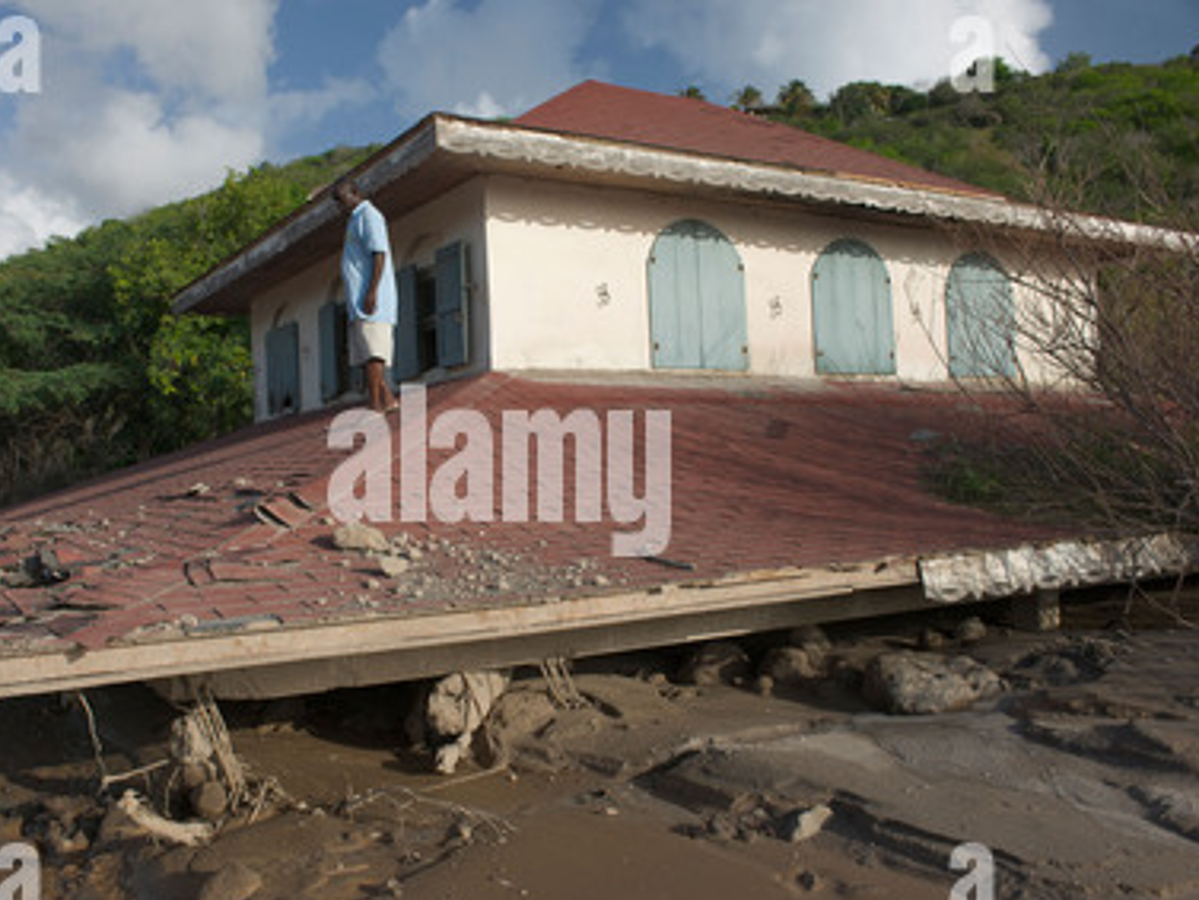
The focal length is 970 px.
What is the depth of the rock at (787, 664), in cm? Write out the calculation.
Opposite edges: (761, 668), (819, 668)
Real size ≈ 35.4 cm
Size in pixels = 819 − 761 = 58 px
Depth = focal length × real size ÷ size in pixels = 970 × 35.4 ÷ 58 = 592.0 cm
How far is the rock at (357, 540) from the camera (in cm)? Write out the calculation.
Opposite edges: (331, 535), (390, 542)
Real size ≈ 31.7 cm
Size in pixels = √((390 − 331)² + (542 − 535)²) = 59 px
Depth = focal length × real size ÷ size in pixels = 970 × 31.7 ÷ 59 = 521.2 cm
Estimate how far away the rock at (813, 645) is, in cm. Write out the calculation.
Opposite edges: (796, 629), (826, 668)
Real size ≈ 31.6 cm
Size in pixels = √((826 − 796)² + (668 − 629)²) = 49 px
Depth = focal length × real size ÷ size in pixels = 970 × 31.6 ÷ 49 = 625.6 cm
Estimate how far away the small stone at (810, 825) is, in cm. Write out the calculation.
Opposite edges: (824, 804), (792, 843)
Real size ≈ 20.7 cm
Size in pixels = √((824 − 792)² + (843 − 804)²) = 50 px
Depth = focal length × real size ÷ size in pixels = 970 × 20.7 ÷ 50 = 401.6 cm
